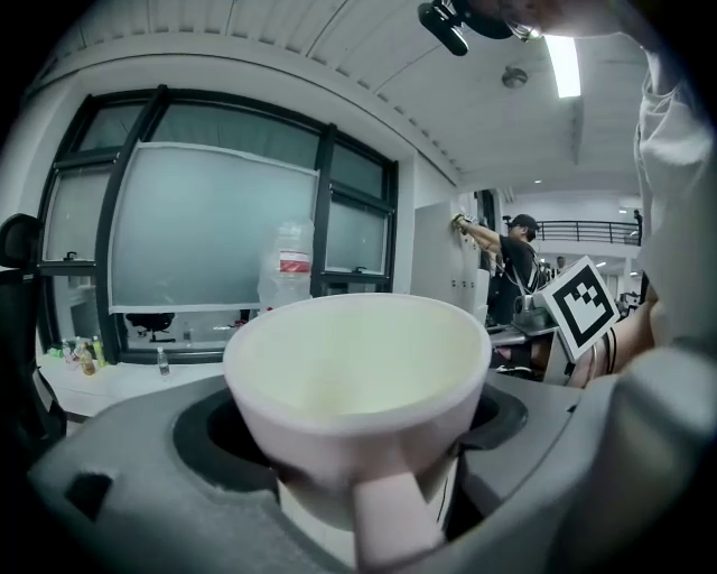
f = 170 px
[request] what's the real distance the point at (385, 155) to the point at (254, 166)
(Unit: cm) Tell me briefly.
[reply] The point at (385, 155) and the point at (254, 166) are 151.8 centimetres apart.
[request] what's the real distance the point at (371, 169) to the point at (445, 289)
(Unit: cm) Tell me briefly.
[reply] The point at (371, 169) and the point at (445, 289) are 162.9 centimetres apart.
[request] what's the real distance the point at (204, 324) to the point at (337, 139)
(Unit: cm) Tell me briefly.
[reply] The point at (204, 324) and the point at (337, 139) are 211.9 centimetres apart.
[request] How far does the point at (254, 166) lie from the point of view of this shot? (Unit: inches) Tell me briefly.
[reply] The distance from the camera to the point at (254, 166) is 41.4 inches.
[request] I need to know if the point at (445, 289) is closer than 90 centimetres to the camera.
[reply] Nope
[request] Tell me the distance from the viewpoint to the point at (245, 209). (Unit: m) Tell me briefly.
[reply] The estimated depth of the point at (245, 209) from the camera is 1.076 metres.
